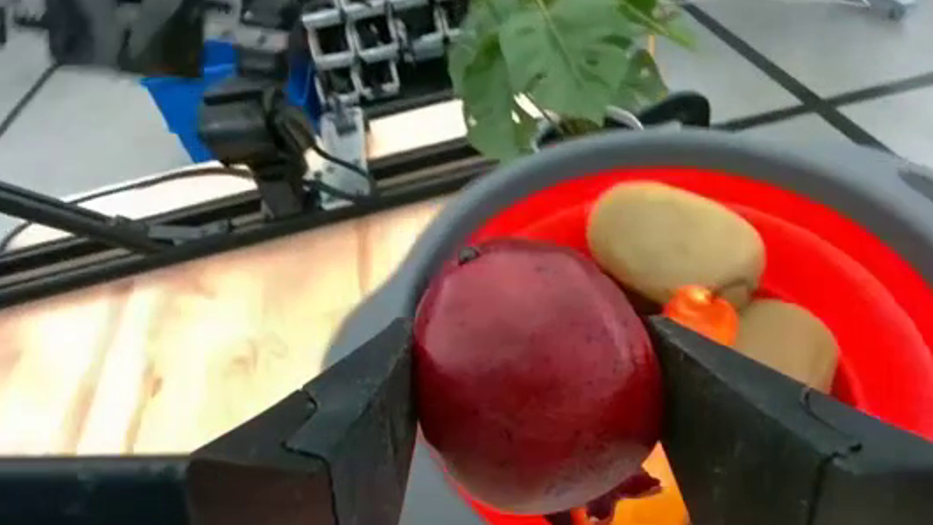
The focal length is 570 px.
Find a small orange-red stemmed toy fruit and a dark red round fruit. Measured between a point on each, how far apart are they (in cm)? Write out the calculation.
Small orange-red stemmed toy fruit: at (701, 310), depth: about 18.9 cm
Dark red round fruit: at (536, 369), depth: about 8.7 cm
Gap across the image: about 6.7 cm
Depth gap = 18.9 - 8.7 = 10.2 cm
Distance = sqrt(gap across the image^2 + depth gap^2) = sqrt(6.7^2 + 10.2^2) = 12.2 cm
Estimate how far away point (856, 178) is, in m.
0.218
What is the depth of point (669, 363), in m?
0.091
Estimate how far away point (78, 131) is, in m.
2.707
